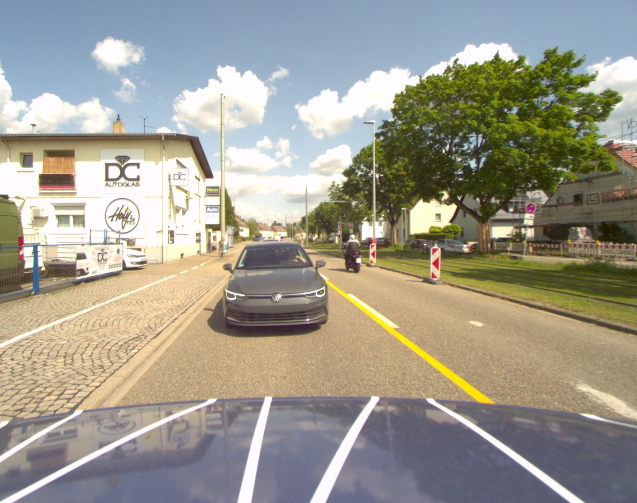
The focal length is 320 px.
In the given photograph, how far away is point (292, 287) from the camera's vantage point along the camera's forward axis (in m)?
5.11

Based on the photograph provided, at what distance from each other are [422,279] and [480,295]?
3.37 meters

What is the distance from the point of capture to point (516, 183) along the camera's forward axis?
25108mm

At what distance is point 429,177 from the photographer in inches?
1050

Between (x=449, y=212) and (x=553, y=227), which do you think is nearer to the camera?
(x=553, y=227)

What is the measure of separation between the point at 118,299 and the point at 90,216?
11787 mm

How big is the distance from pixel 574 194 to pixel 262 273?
37797 millimetres

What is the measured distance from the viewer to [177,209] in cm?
1865

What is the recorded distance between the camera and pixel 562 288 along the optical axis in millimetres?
11600

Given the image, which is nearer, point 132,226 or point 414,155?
point 132,226

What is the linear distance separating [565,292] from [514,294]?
207cm

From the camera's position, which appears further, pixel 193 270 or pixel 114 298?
pixel 193 270

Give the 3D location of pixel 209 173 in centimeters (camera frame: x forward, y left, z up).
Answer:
(2683, 994, 698)

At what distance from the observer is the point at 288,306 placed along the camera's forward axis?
4662 mm

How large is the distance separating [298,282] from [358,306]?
2543mm

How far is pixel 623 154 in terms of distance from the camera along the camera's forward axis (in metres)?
30.8

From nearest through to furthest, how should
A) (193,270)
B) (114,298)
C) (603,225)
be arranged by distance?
(114,298)
(193,270)
(603,225)

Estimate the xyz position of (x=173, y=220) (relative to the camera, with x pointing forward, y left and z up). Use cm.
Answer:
(1765, 878, 181)

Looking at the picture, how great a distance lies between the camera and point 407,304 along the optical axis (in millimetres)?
8026

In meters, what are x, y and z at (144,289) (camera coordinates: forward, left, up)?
(9.08, 5.45, -1.19)

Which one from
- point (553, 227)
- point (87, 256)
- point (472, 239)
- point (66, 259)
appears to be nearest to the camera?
point (87, 256)

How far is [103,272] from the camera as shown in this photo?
10.1 m

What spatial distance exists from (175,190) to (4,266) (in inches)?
466
